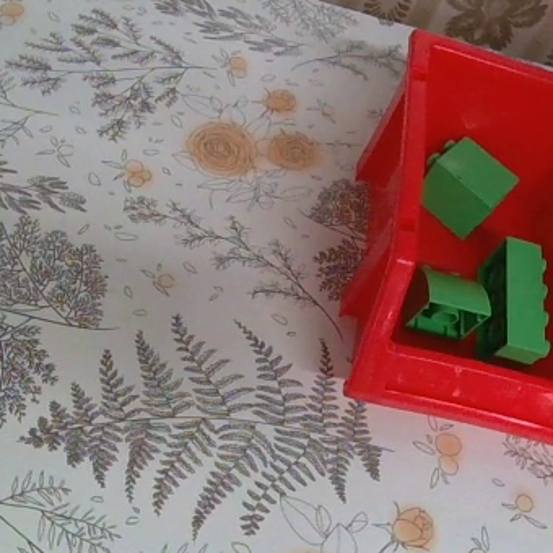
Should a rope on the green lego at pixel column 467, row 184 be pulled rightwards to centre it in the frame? No
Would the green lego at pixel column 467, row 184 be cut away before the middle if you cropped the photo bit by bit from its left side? No
